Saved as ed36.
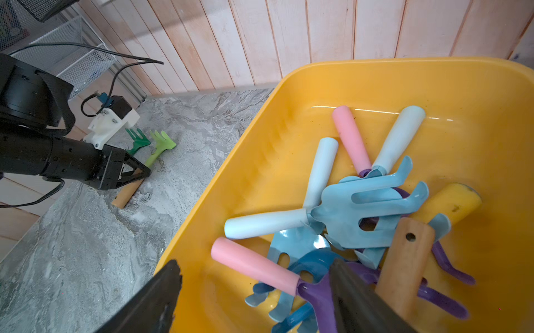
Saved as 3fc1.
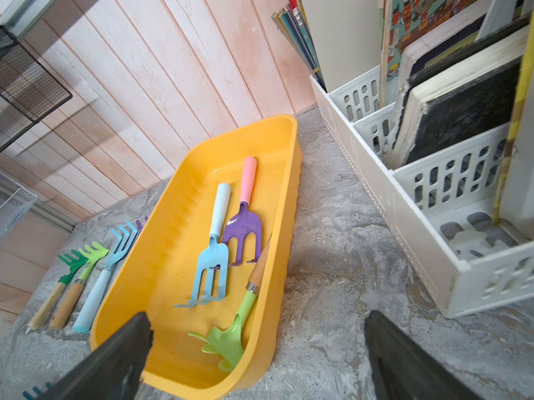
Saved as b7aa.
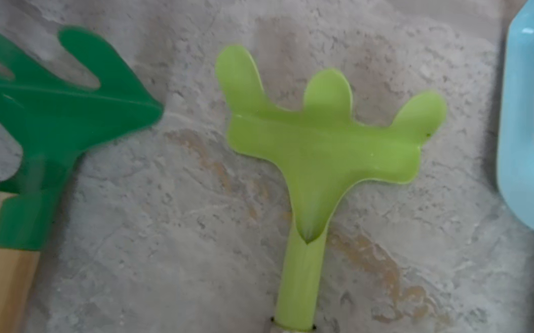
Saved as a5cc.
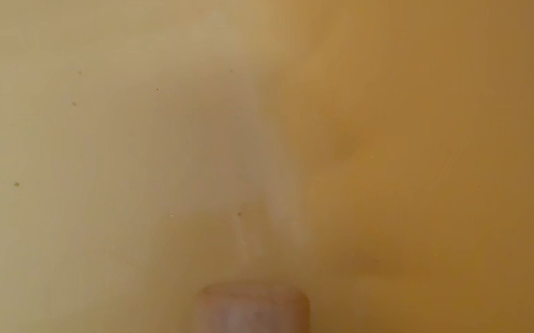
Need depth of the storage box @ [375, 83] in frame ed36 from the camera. 25.0 centimeters
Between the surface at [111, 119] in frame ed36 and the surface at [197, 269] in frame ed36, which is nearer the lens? The surface at [197, 269] in frame ed36
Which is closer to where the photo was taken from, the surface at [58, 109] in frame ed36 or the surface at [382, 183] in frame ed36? The surface at [382, 183] in frame ed36
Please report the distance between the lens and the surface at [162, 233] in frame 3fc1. 36.7 centimeters
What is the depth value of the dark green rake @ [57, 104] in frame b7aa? 13.8 centimeters
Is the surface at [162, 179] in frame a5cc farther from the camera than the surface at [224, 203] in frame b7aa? No
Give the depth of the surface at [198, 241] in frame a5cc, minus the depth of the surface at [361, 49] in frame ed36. -24.2 centimeters
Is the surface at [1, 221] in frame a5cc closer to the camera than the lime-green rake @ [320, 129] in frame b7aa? Yes
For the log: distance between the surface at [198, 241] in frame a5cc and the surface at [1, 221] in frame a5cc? 4.2 centimeters
